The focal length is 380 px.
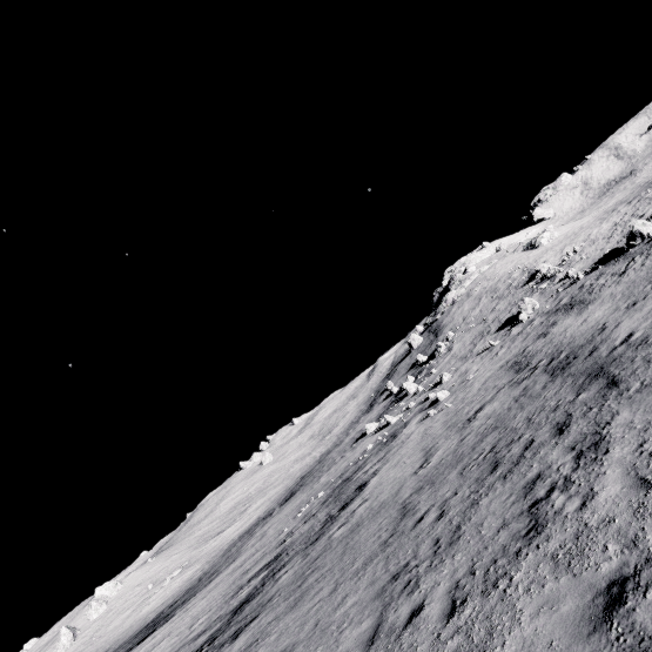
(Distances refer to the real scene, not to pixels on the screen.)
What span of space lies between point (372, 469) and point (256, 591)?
31.1 feet

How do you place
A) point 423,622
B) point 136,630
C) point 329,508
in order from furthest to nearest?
1. point 136,630
2. point 329,508
3. point 423,622

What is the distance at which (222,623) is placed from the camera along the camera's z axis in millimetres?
17100

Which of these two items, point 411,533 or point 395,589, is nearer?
point 395,589

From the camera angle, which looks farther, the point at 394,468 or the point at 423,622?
the point at 394,468

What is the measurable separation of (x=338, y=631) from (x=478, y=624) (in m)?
4.49

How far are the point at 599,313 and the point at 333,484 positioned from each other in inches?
848

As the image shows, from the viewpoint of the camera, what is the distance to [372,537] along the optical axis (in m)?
13.4

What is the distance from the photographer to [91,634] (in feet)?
162

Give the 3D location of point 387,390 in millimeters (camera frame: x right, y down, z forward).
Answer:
(11591, 12131, 70702)

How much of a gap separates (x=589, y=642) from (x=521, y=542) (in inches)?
108

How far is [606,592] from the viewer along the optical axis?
5.20 metres

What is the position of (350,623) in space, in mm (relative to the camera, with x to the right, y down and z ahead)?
(618, 7225, 9325)

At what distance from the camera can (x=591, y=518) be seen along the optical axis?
21.8ft

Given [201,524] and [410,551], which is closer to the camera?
[410,551]

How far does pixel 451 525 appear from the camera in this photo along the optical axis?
1009cm

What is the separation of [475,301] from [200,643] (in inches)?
2421

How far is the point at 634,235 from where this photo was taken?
1092 inches

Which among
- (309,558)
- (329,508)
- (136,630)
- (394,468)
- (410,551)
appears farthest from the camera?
(136,630)

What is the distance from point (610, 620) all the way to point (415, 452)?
1579 centimetres

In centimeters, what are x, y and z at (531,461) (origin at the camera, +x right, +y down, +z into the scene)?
(556, 364, 1014)

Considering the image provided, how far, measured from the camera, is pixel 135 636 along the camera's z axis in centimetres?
3515

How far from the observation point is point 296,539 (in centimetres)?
2180
